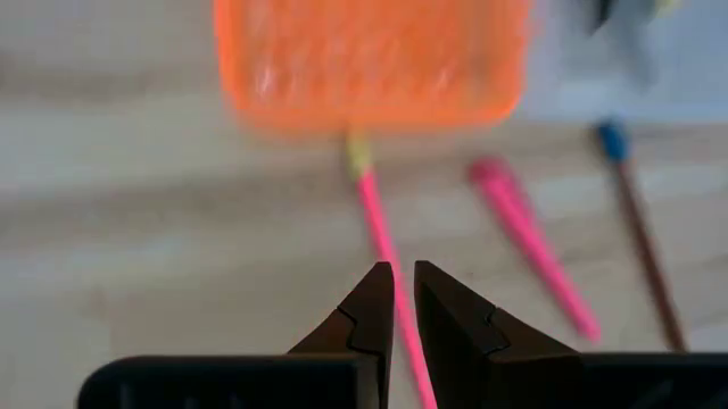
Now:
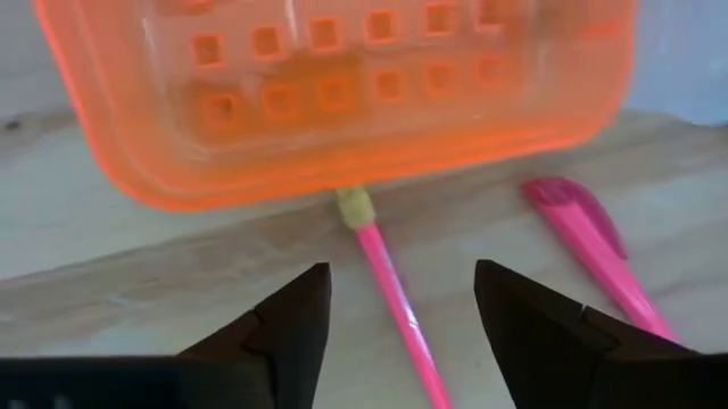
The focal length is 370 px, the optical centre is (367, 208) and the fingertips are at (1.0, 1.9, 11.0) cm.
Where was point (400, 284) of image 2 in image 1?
[385, 226]
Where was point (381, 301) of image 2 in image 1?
[369, 236]
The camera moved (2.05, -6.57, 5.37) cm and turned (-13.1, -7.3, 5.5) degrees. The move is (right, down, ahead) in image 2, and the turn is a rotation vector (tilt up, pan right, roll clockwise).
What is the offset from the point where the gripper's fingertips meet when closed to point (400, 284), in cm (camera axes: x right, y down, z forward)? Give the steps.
Match in image 1: (385, 226)
Lens distortion: small
Without the rotation = (385, 226) rotated by (13.1, 7.3, -5.5) degrees = (431, 136)
Shift in y = 136 − 284 = -148 px
Pixels from centre = 136 − 208 = -72 px
Depth = (focal length × move down − pixels from centre × move ahead) ÷ shift = (370 × (-6.57) − (-72) × 5.37) ÷ (-148) = (-2430.9 − (-386.64)) ÷ (-148) = -2044.26 ÷ (-148) = 13.8 cm
Right of the camera = (x − centre x) × depth ÷ focal length = (400 − 367) × 13.8 ÷ 370 = 1.2 cm
Down from the camera = (y − centre y) × depth ÷ focal length = (284 − 208) × 13.8 ÷ 370 = 2.8 cm
From the fingertips = (right, down, depth) − fingertips = (1.2, 2.8, 13.8) − (1.0, 1.9, 11.0) = (0.2, 0.9, 2.8) cm
Between the fingers? no
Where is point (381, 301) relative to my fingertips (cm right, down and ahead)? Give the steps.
Match in image 1: (369, 236)
Lens distortion: small
Without the rotation = (369, 236) rotated by (13.1, 7.3, -5.5) degrees = (415, 148)
Shift in y = 148 − 301 = -153 px
Pixels from centre = 148 − 208 = -60 px
Depth = (focal length × move down − pixels from centre × move ahead) ÷ shift = (370 × (-6.57) − (-60) × 5.37) ÷ (-153) = (-2430.9 − (-322.2)) ÷ (-153) = -2108.7 ÷ (-153) = 13.8 cm
Right of the camera = (x − centre x) × depth ÷ focal length = (381 − 367) × 13.8 ÷ 370 = 0.5 cm
Down from the camera = (y − centre y) × depth ÷ focal length = (301 − 208) × 13.8 ÷ 370 = 3.5 cm
From the fingertips = (right, down, depth) − fingertips = (0.5, 3.5, 13.8) − (1.0, 1.9, 11.0) = (-0.5, 1.6, 2.8) cm
Between the fingers? no
